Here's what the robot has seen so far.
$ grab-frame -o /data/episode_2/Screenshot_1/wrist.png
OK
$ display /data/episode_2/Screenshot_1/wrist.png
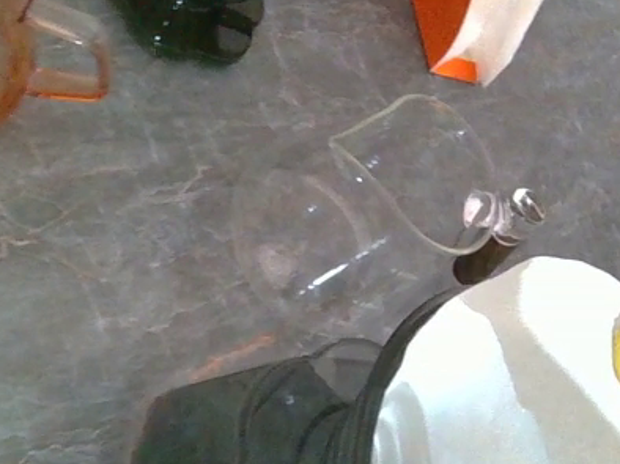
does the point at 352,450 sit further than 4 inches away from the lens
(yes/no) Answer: Yes
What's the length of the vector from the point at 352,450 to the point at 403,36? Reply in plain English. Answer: distance from the point at 352,450 to the point at 403,36 is roughly 15.4 inches
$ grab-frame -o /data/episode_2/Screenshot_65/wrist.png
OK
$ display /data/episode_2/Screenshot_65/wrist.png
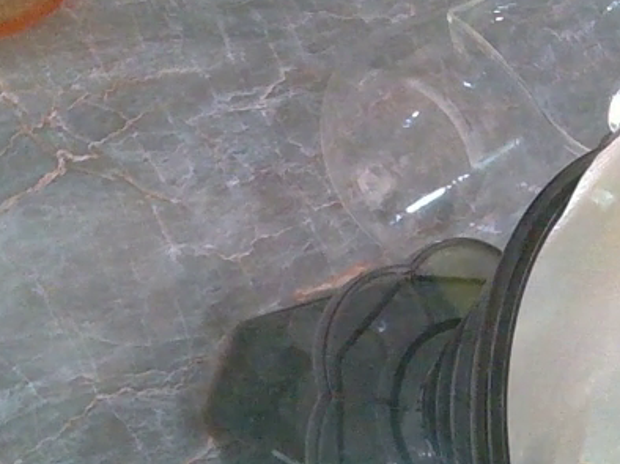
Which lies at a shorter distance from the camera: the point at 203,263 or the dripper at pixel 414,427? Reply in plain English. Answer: Between the point at 203,263 and the dripper at pixel 414,427, the one more in the foreground is the dripper at pixel 414,427.
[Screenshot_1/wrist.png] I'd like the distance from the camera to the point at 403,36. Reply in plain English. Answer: The scene depth at the point at 403,36 is 18.6 inches.
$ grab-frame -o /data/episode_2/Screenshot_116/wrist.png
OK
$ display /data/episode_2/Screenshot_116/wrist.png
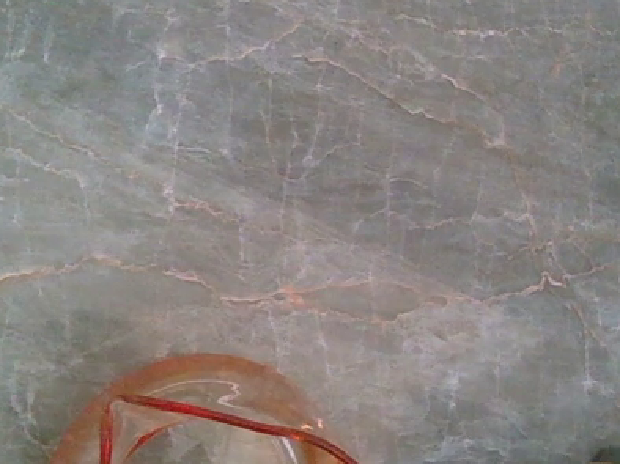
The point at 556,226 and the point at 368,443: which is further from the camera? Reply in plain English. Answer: Given the point at 556,226 and the point at 368,443, the farther one from the lens is the point at 556,226.
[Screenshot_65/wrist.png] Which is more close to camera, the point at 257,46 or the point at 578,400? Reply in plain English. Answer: Between the point at 578,400 and the point at 257,46, the nearer to the camera turns out to be the point at 578,400.
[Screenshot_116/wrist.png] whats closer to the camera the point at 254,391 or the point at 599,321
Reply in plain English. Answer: Measured from the camera, the closer of the point at 254,391 and the point at 599,321 is the point at 254,391.
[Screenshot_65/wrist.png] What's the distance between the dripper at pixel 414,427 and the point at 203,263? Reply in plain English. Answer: distance from the dripper at pixel 414,427 to the point at 203,263 is roughly 4.8 inches
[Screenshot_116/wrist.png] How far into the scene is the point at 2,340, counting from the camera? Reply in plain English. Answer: From where the picture was taken, the point at 2,340 is about 8.1 inches away.
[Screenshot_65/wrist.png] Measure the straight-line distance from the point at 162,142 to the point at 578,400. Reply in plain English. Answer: The 3D distance between the point at 162,142 and the point at 578,400 comes to 7.9 inches.
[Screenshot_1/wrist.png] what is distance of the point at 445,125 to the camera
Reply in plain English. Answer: Looking through the camera, the point at 445,125 is about 11.7 inches away.
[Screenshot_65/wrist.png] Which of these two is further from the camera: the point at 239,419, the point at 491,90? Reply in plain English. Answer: Looking at the point at 239,419 and the point at 491,90, the one further back is the point at 491,90.
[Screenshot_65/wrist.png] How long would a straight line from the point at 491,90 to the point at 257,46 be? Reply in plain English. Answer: The distance of the point at 491,90 from the point at 257,46 is about 5.5 inches.
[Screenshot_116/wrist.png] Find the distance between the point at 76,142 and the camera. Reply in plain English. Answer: Seen from the camera, the point at 76,142 lies at a depth of 8.9 inches.
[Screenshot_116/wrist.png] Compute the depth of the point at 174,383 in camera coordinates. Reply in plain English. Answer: The depth of the point at 174,383 is 8.7 inches.
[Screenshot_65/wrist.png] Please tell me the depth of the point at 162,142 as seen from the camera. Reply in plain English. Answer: Measured from the camera, the point at 162,142 is 10.0 inches away.
